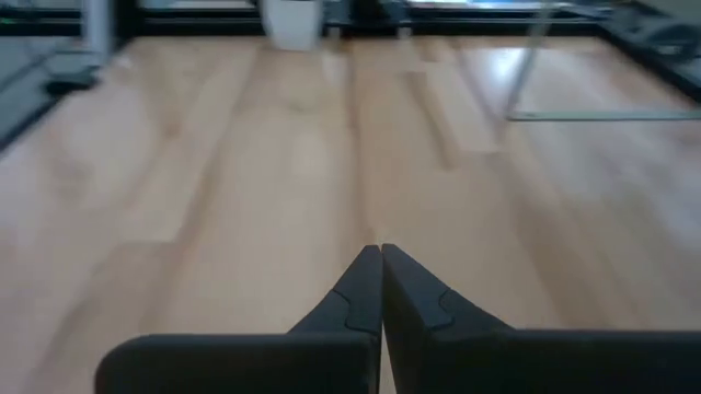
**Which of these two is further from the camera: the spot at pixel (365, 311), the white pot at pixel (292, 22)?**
the white pot at pixel (292, 22)

